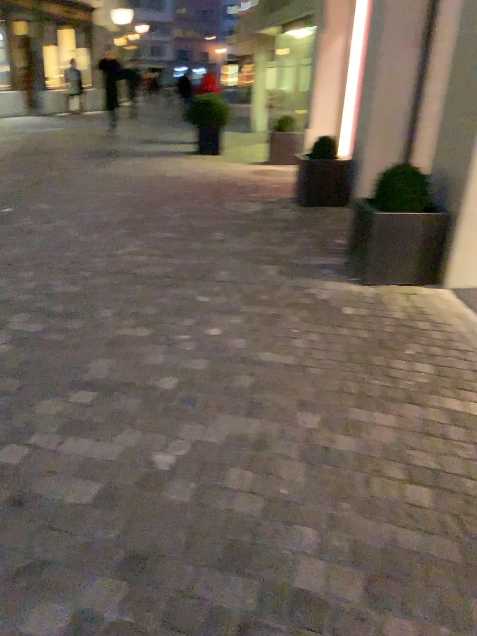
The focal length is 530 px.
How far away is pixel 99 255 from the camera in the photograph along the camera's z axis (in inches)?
157

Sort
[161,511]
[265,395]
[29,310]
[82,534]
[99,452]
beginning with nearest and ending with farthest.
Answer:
[82,534], [161,511], [99,452], [265,395], [29,310]

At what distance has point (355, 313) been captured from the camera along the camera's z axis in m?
3.19

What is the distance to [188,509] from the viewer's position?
165cm

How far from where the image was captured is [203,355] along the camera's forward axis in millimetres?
2590

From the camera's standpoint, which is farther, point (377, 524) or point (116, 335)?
point (116, 335)

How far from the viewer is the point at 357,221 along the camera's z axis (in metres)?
3.68

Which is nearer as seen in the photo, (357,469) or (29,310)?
(357,469)

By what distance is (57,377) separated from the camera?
2336 millimetres

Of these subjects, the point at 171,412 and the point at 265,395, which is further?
the point at 265,395

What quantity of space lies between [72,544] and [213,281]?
2.29 metres

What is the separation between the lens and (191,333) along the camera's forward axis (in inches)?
111

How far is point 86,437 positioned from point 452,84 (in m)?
3.04

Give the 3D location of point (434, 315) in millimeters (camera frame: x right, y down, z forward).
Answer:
(1208, 27, 3229)

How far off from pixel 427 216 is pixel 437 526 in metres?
2.37

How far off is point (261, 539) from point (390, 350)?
1.48 meters

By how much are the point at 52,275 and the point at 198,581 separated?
2.61 meters

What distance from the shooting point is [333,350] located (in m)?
2.72

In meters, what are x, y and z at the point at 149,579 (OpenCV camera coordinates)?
(-0.24, 0.72, 1.41)

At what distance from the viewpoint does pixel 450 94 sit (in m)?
3.39

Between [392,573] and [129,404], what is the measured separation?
3.83ft

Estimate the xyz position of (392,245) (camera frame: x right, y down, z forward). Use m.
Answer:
(1.07, -0.45, 3.62)

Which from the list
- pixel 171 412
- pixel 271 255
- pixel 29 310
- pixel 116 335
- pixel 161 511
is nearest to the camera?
pixel 161 511
